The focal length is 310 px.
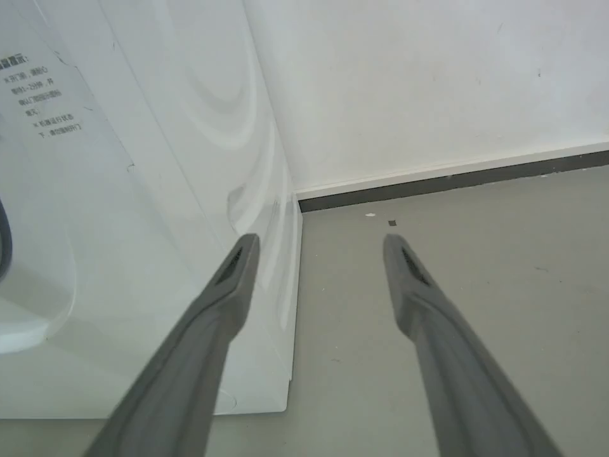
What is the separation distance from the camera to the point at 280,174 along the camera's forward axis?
644 millimetres

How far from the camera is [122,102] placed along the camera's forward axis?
0.20m

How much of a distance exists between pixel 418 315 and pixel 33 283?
0.39 metres

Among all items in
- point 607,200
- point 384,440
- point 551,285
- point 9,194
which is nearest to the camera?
point 9,194

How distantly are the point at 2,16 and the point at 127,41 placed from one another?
7.4 cm

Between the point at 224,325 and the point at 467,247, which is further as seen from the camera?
the point at 467,247

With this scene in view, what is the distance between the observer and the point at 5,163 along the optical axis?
23.0 cm

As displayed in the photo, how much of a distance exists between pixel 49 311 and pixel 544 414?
0.61 meters

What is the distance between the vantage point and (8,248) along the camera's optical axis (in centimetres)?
28.8

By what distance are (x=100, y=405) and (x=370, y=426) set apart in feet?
1.29

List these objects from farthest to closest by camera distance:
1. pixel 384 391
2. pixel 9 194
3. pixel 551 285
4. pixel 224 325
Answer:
pixel 551 285, pixel 384 391, pixel 9 194, pixel 224 325

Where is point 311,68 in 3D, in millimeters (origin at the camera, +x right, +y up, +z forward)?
(13, 327, 632)

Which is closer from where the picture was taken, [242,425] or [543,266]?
[242,425]

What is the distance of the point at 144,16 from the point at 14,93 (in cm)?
11.7

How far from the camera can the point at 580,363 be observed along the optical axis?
41.6 cm

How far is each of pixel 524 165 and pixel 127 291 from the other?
844 millimetres

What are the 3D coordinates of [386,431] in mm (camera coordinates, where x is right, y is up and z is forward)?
(111, -276, 417)

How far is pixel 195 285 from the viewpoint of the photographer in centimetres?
27.2

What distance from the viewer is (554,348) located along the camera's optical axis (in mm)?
441

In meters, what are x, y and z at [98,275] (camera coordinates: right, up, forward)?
(-0.176, -0.040, 0.269)

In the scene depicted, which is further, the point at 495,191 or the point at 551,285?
the point at 495,191

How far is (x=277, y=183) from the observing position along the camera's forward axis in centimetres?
60.7

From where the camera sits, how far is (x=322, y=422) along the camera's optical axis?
44.6 centimetres
